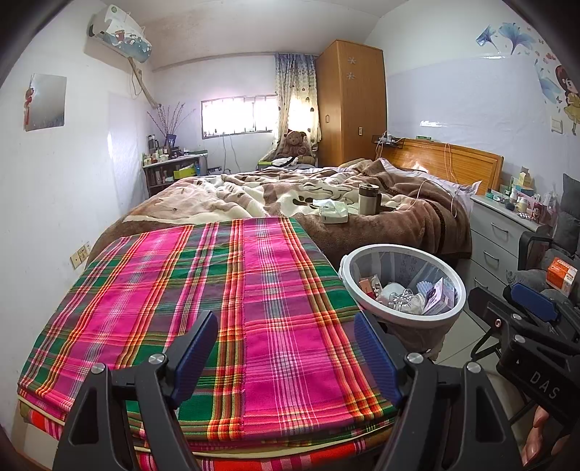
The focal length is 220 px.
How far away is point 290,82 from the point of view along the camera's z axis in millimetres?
2171

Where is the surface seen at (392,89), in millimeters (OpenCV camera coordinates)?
(1092, -1724, 1665)

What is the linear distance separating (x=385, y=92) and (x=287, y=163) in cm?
143.7

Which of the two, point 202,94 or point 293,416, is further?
point 202,94

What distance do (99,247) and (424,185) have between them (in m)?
1.528

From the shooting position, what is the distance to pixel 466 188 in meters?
0.908

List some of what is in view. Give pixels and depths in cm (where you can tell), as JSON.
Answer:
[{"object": "rumpled brown blanket", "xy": [253, 195]}, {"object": "white tissue pack", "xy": [335, 211], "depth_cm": 76.7}, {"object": "upright mug", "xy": [367, 198], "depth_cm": 84.0}, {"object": "counter", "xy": [253, 459]}, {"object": "bed", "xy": [362, 224], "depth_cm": 77.0}, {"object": "plaid cloth", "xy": [225, 307], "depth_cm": 31.0}]

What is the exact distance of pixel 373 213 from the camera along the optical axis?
84.4cm

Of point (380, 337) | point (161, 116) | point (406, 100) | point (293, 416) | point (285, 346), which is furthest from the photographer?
point (161, 116)

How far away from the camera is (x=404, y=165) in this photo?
1.696 meters

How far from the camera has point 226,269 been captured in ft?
1.308

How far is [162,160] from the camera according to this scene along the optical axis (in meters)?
2.126

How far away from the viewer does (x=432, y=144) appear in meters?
1.307

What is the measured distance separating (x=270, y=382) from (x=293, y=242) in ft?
1.073

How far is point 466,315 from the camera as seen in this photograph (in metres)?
0.851

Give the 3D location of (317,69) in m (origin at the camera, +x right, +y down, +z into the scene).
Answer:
(0.375, -2.371, 2.100)

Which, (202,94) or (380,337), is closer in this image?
(380,337)

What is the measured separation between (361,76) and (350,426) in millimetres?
2612
